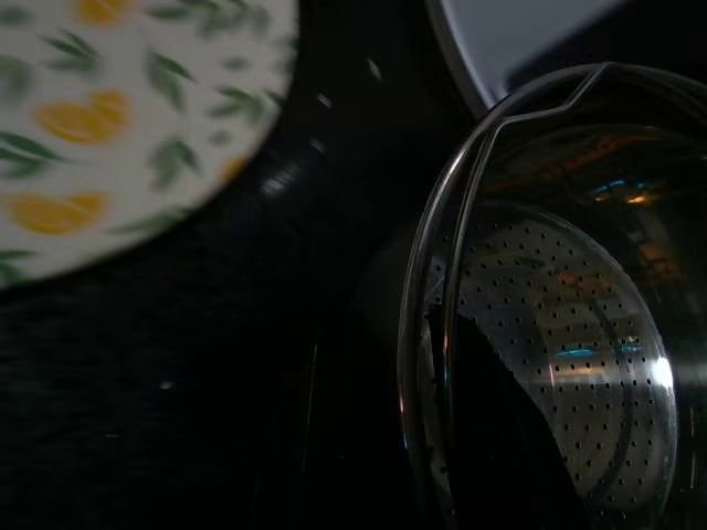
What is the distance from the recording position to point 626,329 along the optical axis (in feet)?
0.62

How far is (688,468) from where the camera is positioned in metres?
0.18

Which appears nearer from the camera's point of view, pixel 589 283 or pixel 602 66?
pixel 602 66

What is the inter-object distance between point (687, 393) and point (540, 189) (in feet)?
0.37

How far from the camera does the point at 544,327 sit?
0.588 feet

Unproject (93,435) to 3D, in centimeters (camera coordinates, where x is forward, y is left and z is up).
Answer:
(13.9, 8.1, -5.5)

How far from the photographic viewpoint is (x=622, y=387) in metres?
0.19

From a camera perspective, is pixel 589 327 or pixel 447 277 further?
pixel 589 327

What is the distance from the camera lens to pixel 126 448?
14.2cm

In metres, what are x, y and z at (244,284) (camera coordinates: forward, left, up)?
(0.173, 0.042, -0.010)

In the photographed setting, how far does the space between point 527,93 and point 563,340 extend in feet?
0.39

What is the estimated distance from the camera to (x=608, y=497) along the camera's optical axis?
0.17 m

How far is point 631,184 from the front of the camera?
16.5cm

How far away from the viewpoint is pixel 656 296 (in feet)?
0.62

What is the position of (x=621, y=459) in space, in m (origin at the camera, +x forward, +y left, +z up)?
(0.178, -0.106, -0.080)

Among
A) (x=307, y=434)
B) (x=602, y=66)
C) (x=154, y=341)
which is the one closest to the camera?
(x=307, y=434)

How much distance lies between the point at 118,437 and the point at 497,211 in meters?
0.15

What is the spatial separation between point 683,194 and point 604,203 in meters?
0.03

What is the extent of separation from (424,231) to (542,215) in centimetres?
11.5

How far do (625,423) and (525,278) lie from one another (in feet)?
0.24

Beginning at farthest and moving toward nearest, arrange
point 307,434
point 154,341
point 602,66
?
1. point 154,341
2. point 602,66
3. point 307,434

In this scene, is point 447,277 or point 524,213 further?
point 524,213

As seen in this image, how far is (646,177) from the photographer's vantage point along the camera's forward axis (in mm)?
160
